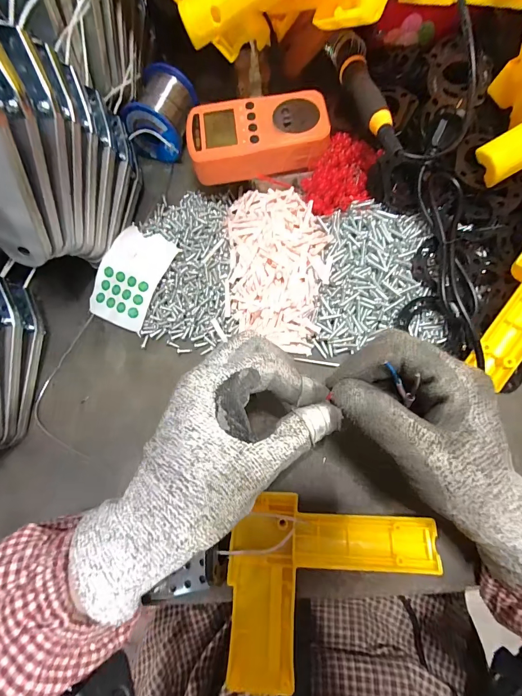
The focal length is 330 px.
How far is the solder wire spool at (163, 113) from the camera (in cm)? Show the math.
Edge pixels: (170, 65), (142, 156)
Actual size ≈ 10.2 cm
Apparent size = √((170 - 142)² + (156 - 65)²) = 95 px
Depth = focal length × actual size / apparent size = 330 × 10.2 / 95 = 35.4 cm
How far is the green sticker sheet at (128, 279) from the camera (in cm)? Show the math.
Edge pixels: (159, 234), (115, 325)
Actual size ≈ 9.6 cm
Apparent size = √((159 - 115)² + (325 - 234)²) = 101 px
Depth = focal length × actual size / apparent size = 330 × 9.6 / 101 = 31.4 cm
